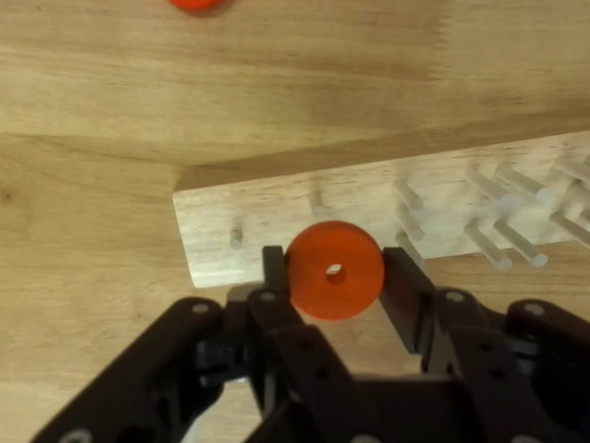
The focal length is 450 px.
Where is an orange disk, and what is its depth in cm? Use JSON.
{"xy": [317, 271], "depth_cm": 15.8}
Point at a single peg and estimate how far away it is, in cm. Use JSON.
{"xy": [236, 239], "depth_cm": 22.0}
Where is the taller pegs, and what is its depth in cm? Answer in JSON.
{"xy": [525, 245], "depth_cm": 20.4}
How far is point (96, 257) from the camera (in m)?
0.24
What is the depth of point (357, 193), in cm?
21.3
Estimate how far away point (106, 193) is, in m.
0.23
